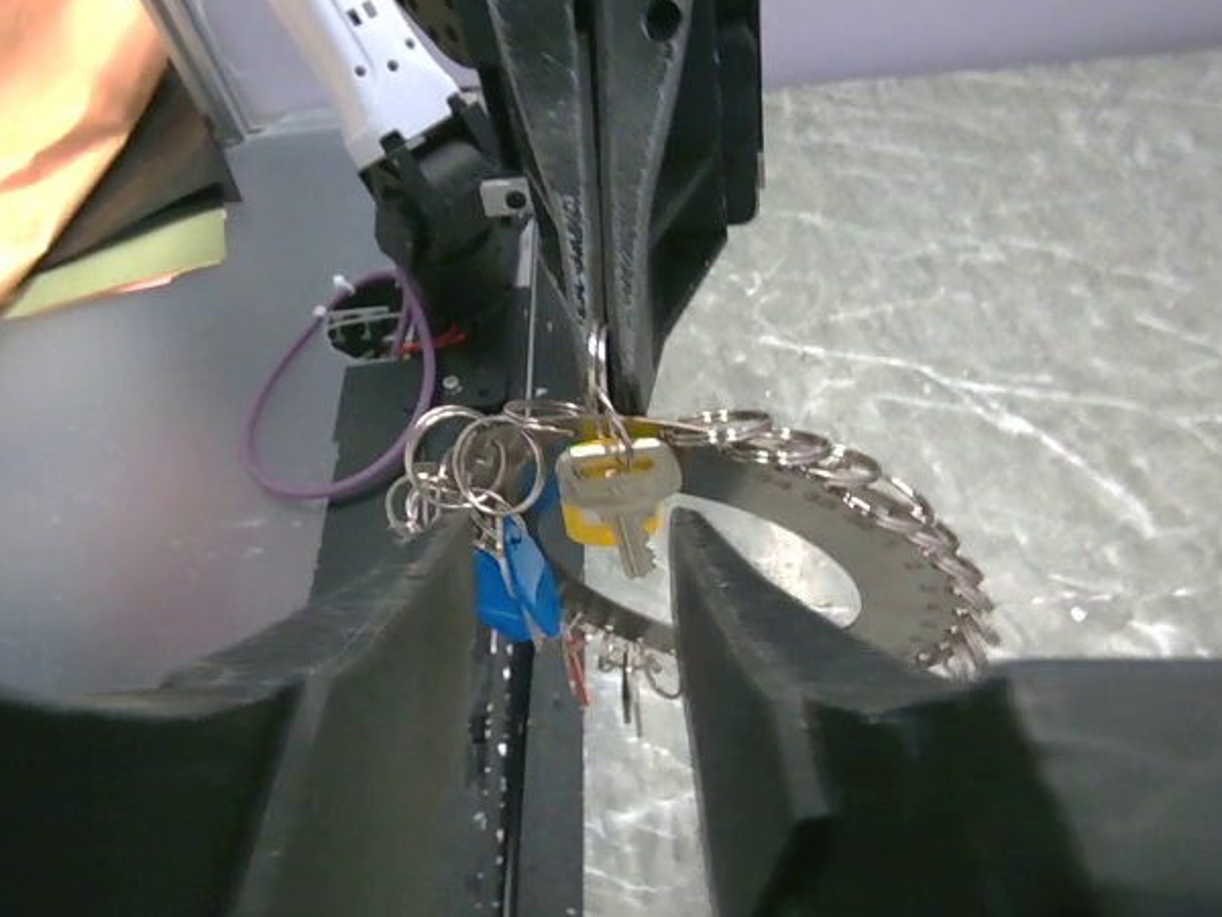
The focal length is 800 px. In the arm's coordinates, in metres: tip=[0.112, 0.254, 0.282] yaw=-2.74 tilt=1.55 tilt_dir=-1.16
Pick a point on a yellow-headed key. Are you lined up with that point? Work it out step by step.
Yellow-headed key: pixel (622, 494)
Spot straight below the gripper: (648, 841)
Gap right in the image ≈ 0.009 m, ignoring height (the point only appears left of the landing spot because of the viewpoint)
Gap up in the image ≈ 0.017 m
Image right, in the arm's axes = (cos(yaw), sin(yaw)) = (cos(-2.74), sin(-2.74)) = (-0.920, -0.391)
Image up, in the arm's axes = (-sin(yaw), cos(yaw)) = (0.391, -0.920)
Move = gap right × image right + gap up × image up = 0.009 × (-0.920, -0.391) + 0.017 × (0.391, -0.920) = (-0.002, -0.019) m
New position = tip + move = (0.112, 0.254) + (-0.002, -0.019) = (0.110, 0.235) m
Distance to move = √((-0.002)² + (-0.019)²) = 0.019 m
Lined up (within 0.02 m)? 0.019 < 0.02, so yes
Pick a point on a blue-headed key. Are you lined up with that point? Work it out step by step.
Blue-headed key: pixel (516, 583)
Spot straight below the gripper: (648, 841)
Gap right in the image ≈ -0.018 m
Gap up in the image ≈ 0.011 m
Image right, in the arm's axes = (cos(yaw), sin(yaw)) = (cos(-2.74), sin(-2.74)) = (-0.920, -0.391)
Image up, in the arm's axes = (-sin(yaw), cos(yaw)) = (0.391, -0.920)
Move = gap right × image right + gap up × image up = -0.018 × (-0.920, -0.391) + 0.011 × (0.391, -0.920) = (0.021, -0.003) m
New position = tip + move = (0.112, 0.254) + (0.021, -0.003) = (0.133, 0.251) m
Distance to move = √(0.021² + (-0.003)²) = 0.021 m
Lined up (within 0.02 m)? 0.021 ≥ 0.02, so no
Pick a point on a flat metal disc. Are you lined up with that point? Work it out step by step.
Flat metal disc: pixel (827, 522)
Spot straight below the gripper: (648, 841)
Gap right in the image ≈ 0.053 m
Gap up in the image ≈ 0.015 m
Image right, in the arm's axes = (cos(yaw), sin(yaw)) = (cos(-2.74), sin(-2.74)) = (-0.920, -0.391)
Image up, in the arm's axes = (-sin(yaw), cos(yaw)) = (0.391, -0.920)
Move = gap right × image right + gap up × image up = 0.053 × (-0.920, -0.391) + 0.015 × (0.391, -0.920) = (-0.043, -0.035) m
New position = tip + move = (0.112, 0.254) + (-0.043, -0.035) = (0.069, 0.219) m
Distance to move = √((-0.043)² + (-0.035)²) = 0.055 m
Lined up (within 0.02 m)? 0.055 ≥ 0.02, so no
